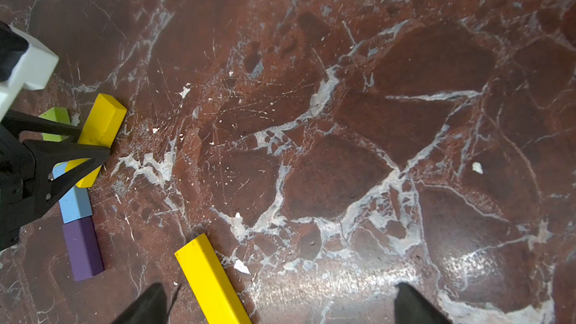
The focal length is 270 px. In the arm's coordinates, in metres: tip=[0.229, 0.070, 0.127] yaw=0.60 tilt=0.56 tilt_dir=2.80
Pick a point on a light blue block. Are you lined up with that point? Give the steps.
Light blue block: pixel (75, 201)
Going straight down, the gripper lands at: (335, 207)
Error right in the image ≈ -0.278 m
Error up in the image ≈ -0.016 m, after correcting for the viewing angle (in raw pixels, the point is above the landing spot)
Image right, in the arm's axes = (cos(yaw), sin(yaw)) = (cos(0.60), sin(0.60)) = (0.825, 0.565)
Image up, in the arm's axes = (-sin(yaw), cos(yaw)) = (-0.565, 0.825)
Move = error right × image right + error up × image up = -0.278 × (0.825, 0.565) + (-0.016) × (-0.565, 0.825) = (-0.220, -0.170) m
Target = tip + move = (0.229, 0.070) + (-0.220, -0.170) = (0.009, -0.100) m
Distance to move = √((-0.220)² + (-0.170)²) = 0.278 m
Lined up (within 0.02 m)? 0.278 ≥ 0.02, so no
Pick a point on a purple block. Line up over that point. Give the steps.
Purple block: pixel (80, 239)
Going straight down, the gripper lands at: (335, 207)
Error right in the image ≈ -0.271 m
Error up in the image ≈ -0.054 m
Image right, in the arm's axes = (cos(yaw), sin(yaw)) = (cos(0.60), sin(0.60)) = (0.825, 0.565)
Image up, in the arm's axes = (-sin(yaw), cos(yaw)) = (-0.565, 0.825)
Move = error right × image right + error up × image up = -0.271 × (0.825, 0.565) + (-0.054) × (-0.565, 0.825) = (-0.193, -0.198) m
Target = tip + move = (0.229, 0.070) + (-0.193, -0.198) = (0.036, -0.128) m
Distance to move = √((-0.193)² + (-0.198)²) = 0.277 m
Lined up already (within 0.02 m)? 0.277 ≥ 0.02, so no
